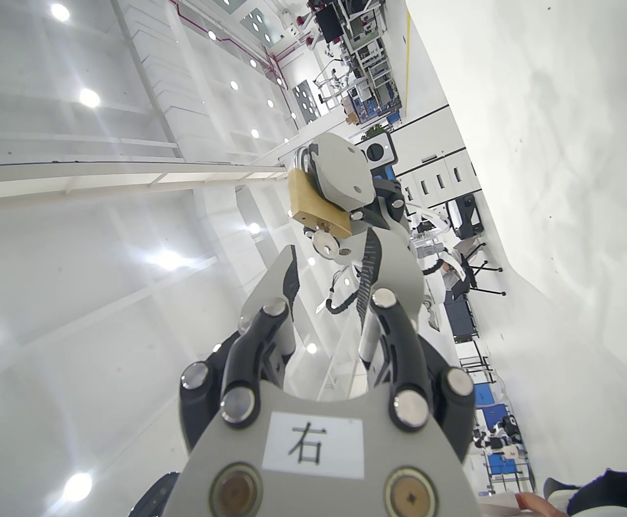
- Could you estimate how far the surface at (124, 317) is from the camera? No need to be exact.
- around 109 inches
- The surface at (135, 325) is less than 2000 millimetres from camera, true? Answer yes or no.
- no
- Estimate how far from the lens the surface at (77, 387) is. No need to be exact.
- around 85 inches
